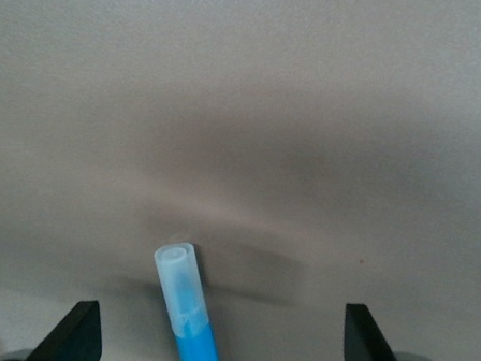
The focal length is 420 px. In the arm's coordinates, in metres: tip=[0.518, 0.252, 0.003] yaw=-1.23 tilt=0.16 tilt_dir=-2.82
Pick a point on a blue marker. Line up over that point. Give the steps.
Blue marker: at (193, 344)
Going straight down, the gripper lands at: (228, 298)
Gap right in the picture ≈ -0.014 m
Gap up in the picture ≈ -0.014 m
Picture right, in the arm's axes = (cos(yaw), sin(yaw)) = (cos(-1.23), sin(-1.23)) = (0.334, -0.942)
Picture up, in the arm's axes = (-sin(yaw), cos(yaw)) = (0.942, 0.334)
Move = gap right × picture right + gap up × picture up = -0.014 × (0.334, -0.942) + (-0.014) × (0.942, 0.334) = (-0.018, 0.009) m
New position = tip + move = (0.518, 0.252) + (-0.018, 0.009) = (0.500, 0.261) m
Length of the move = √((-0.018)² + 0.009²) = 0.02012 m
Lined up already (within 0.02 m)? 0.02012 ≥ 0.02, so no
